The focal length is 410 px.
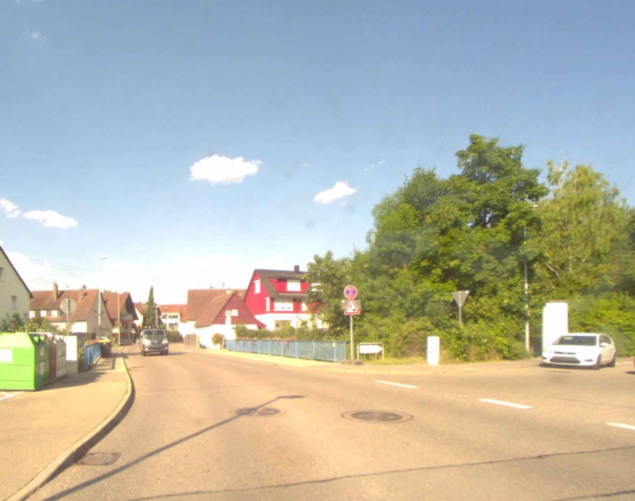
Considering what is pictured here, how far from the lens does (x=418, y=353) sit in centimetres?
1900

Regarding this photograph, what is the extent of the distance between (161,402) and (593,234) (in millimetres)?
35042

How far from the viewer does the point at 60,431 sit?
5466 mm

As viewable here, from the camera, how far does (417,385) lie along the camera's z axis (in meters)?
12.8

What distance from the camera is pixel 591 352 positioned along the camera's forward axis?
1880cm

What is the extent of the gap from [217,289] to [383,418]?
66.2 metres

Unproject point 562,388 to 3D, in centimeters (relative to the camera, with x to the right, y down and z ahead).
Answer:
(663, 399, 1281)

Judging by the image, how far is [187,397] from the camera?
9.59 m

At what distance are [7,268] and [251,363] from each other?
1231 inches

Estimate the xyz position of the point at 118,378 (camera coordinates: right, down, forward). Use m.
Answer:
(-6.75, 4.23, 12.30)

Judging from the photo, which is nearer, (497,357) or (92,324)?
(497,357)

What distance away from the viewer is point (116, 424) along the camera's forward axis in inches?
248

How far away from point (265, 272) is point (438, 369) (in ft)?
134

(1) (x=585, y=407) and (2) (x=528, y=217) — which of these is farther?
(2) (x=528, y=217)

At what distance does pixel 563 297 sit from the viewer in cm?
3034

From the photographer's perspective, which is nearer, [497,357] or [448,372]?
[448,372]

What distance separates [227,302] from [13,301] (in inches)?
955

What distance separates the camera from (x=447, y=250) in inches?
924

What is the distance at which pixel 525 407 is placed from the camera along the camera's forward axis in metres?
9.09

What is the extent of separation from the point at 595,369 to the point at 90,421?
19.4 m

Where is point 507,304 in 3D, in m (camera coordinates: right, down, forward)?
(9.02, 2.92, 22.96)

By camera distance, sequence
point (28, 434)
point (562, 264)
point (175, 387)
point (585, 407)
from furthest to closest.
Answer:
point (562, 264)
point (175, 387)
point (585, 407)
point (28, 434)

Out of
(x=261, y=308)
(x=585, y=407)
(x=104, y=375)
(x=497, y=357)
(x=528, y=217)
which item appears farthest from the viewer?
(x=261, y=308)
